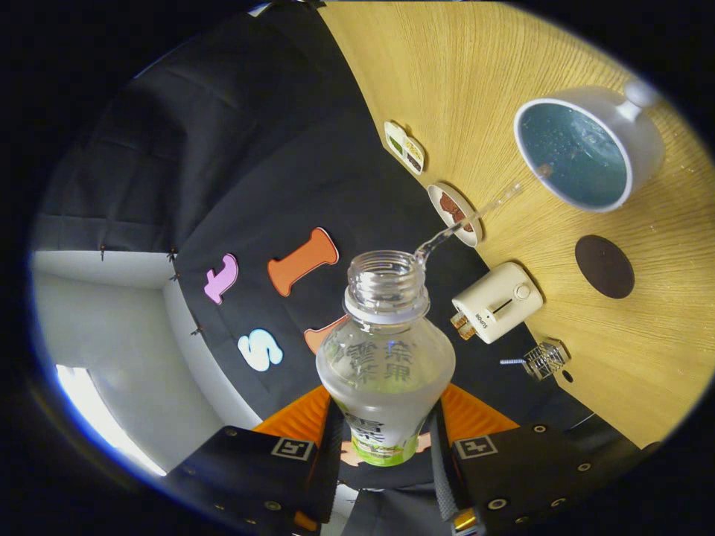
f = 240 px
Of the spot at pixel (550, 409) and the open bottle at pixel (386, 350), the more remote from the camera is the spot at pixel (550, 409).
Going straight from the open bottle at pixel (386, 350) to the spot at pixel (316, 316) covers 79 cm.
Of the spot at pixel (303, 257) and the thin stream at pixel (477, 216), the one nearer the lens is the thin stream at pixel (477, 216).
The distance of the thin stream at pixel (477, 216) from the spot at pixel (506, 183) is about 14 cm.
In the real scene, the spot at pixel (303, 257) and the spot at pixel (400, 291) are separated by 84 cm, point to point.
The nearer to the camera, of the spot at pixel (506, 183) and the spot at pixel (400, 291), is the spot at pixel (400, 291).
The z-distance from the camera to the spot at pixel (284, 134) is 100 cm.
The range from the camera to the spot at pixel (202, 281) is 115 cm.
